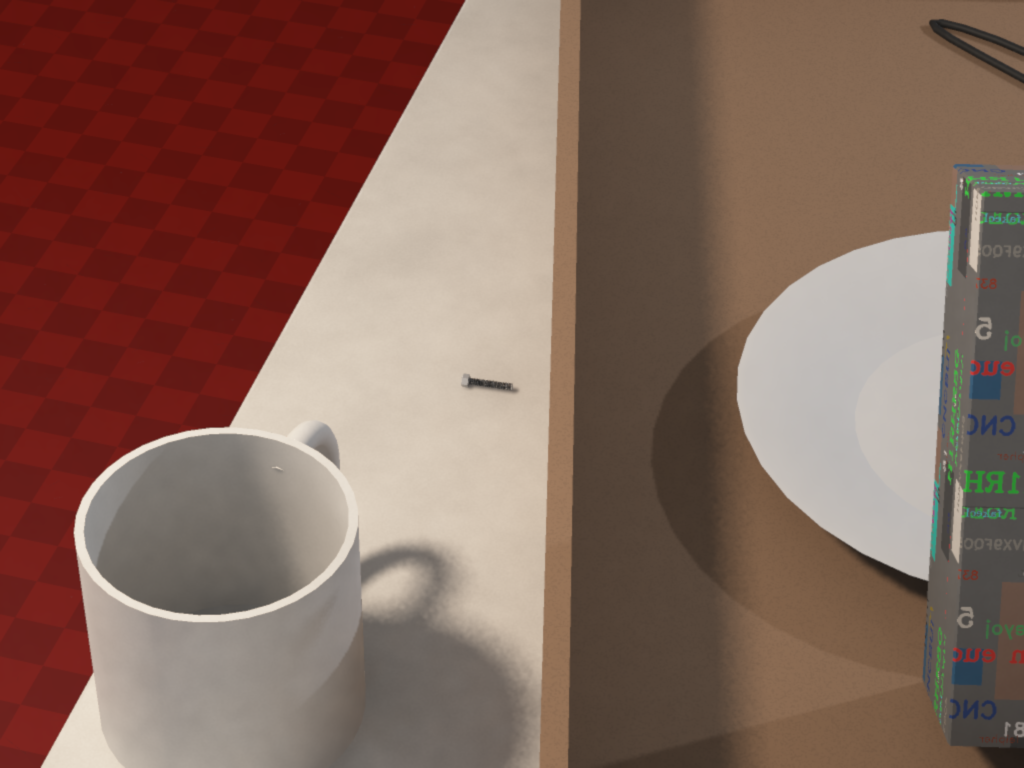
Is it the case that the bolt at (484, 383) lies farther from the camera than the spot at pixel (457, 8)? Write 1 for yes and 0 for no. 0
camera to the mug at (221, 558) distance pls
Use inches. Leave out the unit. 35.3
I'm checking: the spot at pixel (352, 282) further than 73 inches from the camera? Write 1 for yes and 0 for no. 0
